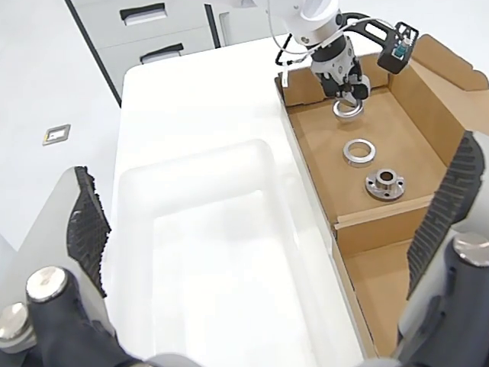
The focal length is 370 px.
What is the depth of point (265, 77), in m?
0.750
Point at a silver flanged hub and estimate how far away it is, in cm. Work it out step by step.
Location: (385, 185)
Edge pixels: (365, 184), (404, 184)
Apparent size = 404 - 365 = 39 px
True size ≈ 5.6 cm
Depth = focal length · true size / apparent size = 370 · 5.6 / 39 = 53.1 cm
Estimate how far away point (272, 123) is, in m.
0.654
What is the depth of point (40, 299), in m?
0.075
